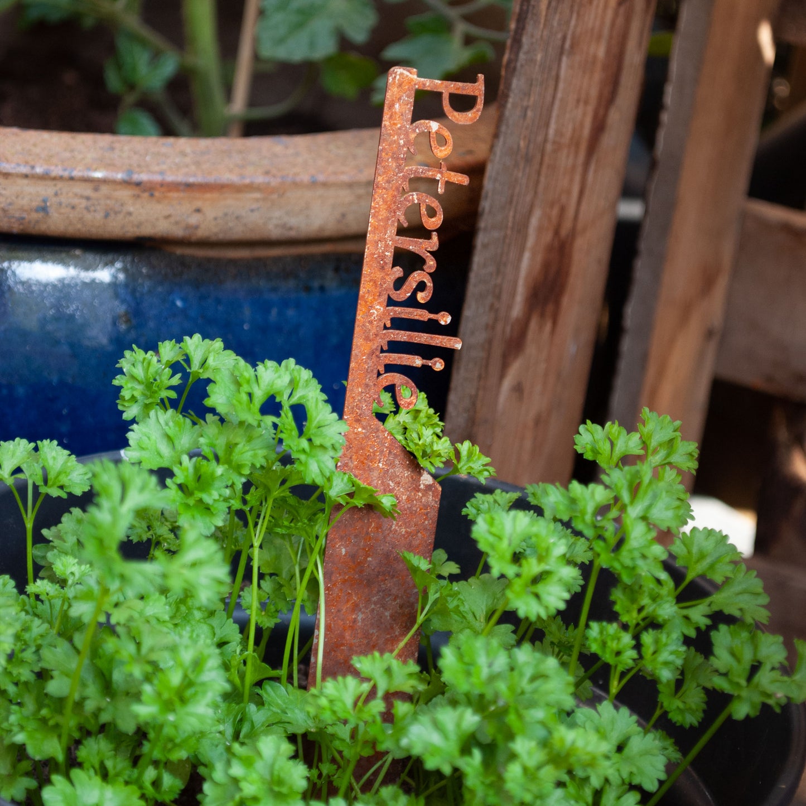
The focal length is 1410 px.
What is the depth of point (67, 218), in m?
0.607
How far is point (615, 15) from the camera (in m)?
0.676
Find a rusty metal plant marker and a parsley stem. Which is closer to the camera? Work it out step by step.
Rusty metal plant marker: pixel (372, 449), depth ≈ 46.1 cm
Parsley stem: pixel (77, 675), depth ≈ 38.7 cm
Comparison: 38.7 < 46.1
Closer to the camera: parsley stem
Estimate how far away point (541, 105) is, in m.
0.647
